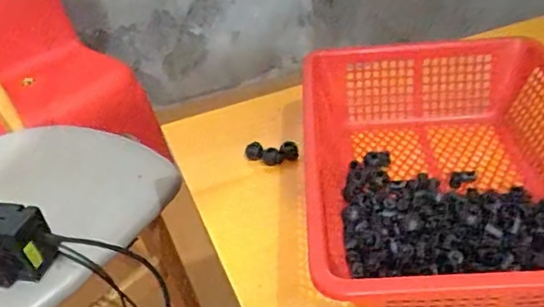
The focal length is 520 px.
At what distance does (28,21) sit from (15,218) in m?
0.760

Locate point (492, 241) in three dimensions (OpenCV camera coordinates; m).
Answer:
(0.151, 0.060, 0.354)

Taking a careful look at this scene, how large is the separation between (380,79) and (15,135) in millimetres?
595

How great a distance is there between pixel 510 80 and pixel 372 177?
0.174 metres

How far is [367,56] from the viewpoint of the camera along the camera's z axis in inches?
19.78

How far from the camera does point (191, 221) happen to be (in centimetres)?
74.3

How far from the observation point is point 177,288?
2.407ft

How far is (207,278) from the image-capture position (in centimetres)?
79.7

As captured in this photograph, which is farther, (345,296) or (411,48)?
(411,48)

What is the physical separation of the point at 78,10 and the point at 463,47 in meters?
1.211

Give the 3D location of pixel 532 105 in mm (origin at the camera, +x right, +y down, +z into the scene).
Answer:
(236, -44, 467)

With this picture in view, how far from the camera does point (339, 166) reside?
434 mm

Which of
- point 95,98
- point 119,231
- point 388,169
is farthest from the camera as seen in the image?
point 95,98

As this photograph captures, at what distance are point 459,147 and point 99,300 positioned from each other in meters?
0.487

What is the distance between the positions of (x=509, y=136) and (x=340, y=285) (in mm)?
281

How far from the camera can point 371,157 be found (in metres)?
0.467

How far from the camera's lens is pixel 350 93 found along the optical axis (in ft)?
1.710

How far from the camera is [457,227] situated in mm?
361

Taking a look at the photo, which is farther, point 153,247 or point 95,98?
point 95,98

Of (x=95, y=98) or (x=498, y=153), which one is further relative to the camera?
(x=95, y=98)

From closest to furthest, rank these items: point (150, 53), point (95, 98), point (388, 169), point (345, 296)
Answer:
point (345, 296) < point (388, 169) < point (95, 98) < point (150, 53)

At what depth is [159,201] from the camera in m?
0.665

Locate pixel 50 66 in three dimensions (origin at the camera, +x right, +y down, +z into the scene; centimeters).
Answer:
(-50.7, -19.8, 117.9)
